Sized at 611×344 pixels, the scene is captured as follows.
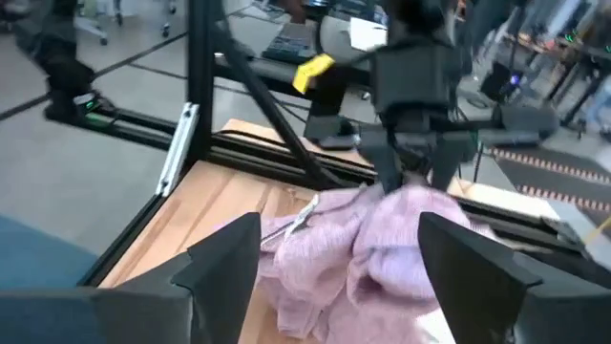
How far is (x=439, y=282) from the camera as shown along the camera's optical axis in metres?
0.09

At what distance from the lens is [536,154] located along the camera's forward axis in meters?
3.35

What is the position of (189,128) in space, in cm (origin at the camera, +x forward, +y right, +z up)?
(49.0, -19.2, 7.1)

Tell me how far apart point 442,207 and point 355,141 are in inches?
3.59

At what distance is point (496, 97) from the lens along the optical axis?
4404 mm

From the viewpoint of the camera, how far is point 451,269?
0.276 feet

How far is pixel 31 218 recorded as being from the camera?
4.521 ft

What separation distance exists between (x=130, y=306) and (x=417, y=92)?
0.711 feet

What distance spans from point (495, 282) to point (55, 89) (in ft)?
2.22

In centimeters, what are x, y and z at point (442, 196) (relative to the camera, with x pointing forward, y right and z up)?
(21.4, 9.2, -1.6)

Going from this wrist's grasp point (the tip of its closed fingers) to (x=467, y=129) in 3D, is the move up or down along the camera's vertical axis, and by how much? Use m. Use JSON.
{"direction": "up", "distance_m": 0.052}

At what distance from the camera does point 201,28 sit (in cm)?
42.3

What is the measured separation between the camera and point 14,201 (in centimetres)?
142.9

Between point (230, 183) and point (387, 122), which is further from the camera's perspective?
point (230, 183)

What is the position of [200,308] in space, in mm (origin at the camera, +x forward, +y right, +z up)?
(62, -22, -27)

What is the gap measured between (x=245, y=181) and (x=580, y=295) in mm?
514

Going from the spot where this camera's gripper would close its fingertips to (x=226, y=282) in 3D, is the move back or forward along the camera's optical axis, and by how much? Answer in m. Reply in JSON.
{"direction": "back", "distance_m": 0.035}

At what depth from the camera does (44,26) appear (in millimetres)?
496

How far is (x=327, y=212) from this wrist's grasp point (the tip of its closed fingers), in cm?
13.8

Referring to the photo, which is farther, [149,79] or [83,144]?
[149,79]

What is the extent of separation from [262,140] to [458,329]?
0.56 metres

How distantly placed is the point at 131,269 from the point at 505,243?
601 mm

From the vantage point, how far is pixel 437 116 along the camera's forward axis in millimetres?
233

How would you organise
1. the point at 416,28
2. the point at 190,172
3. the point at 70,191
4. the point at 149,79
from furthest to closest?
the point at 149,79, the point at 70,191, the point at 190,172, the point at 416,28

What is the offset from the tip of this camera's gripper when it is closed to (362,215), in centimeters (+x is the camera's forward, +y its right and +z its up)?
(12.3, 2.8, -1.3)

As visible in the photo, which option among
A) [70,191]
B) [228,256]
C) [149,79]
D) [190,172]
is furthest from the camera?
[149,79]

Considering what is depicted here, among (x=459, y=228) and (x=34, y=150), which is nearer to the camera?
(x=459, y=228)
